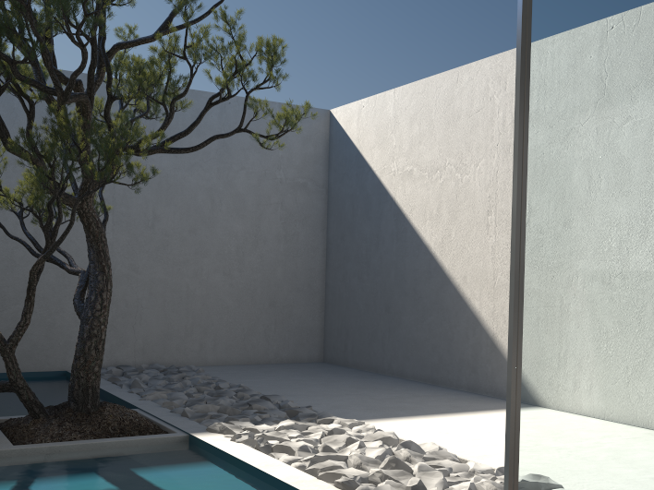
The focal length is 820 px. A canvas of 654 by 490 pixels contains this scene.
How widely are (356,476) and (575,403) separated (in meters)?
1.27

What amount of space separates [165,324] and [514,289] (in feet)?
19.5

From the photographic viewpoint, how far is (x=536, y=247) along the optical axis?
2.61 meters

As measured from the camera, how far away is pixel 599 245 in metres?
2.74

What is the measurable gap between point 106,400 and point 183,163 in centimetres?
282

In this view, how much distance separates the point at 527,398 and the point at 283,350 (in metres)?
6.21

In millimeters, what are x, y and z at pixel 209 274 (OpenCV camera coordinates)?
(-1184, 300, 8277)

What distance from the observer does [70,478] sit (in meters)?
3.79

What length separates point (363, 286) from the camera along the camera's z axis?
324 inches

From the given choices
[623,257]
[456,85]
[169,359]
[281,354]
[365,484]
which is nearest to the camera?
[623,257]

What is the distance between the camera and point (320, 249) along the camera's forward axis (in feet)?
29.2

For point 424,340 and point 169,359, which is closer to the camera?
point 424,340

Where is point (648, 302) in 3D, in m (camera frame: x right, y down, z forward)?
(1.15, 0.20, 2.86)

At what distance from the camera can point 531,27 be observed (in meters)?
2.60

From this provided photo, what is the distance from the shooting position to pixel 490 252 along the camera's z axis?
656cm

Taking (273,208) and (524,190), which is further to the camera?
(273,208)

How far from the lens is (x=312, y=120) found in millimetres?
8891

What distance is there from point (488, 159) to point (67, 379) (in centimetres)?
414

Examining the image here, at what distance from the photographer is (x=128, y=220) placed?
7.90m

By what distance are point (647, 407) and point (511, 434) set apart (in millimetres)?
652

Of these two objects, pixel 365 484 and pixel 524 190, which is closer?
pixel 524 190

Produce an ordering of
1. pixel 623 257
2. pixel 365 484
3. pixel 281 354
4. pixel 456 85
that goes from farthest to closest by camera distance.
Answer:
pixel 281 354 > pixel 456 85 > pixel 365 484 > pixel 623 257

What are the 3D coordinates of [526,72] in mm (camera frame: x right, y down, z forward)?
(627, -543, 2581)
